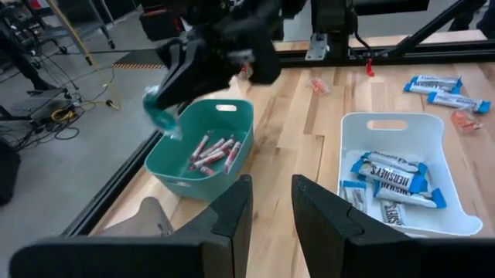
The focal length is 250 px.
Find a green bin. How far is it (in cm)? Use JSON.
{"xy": [220, 116], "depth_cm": 53.7}
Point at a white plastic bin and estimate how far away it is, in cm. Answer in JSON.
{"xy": [413, 143], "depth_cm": 39.6}
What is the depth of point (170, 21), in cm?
374.8
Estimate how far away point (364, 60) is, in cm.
64.6
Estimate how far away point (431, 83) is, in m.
0.533
